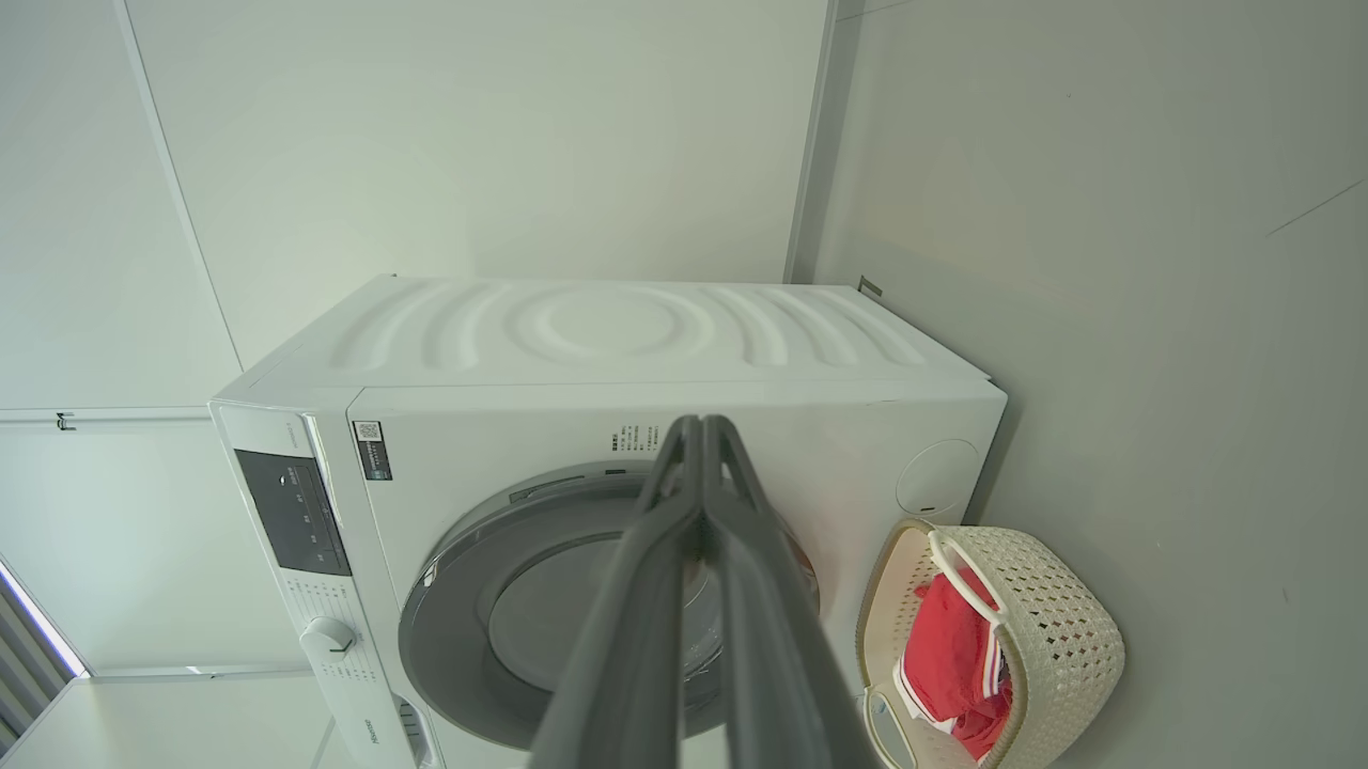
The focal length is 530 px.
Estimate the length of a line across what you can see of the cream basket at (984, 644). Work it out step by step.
Actual size ≈ 28.2 cm
Opposite edges: (857, 644), (1122, 644)
Size in the image = 1122 - 857 = 265 px
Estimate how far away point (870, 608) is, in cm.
64.5
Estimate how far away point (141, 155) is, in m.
0.814
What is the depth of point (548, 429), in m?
0.513
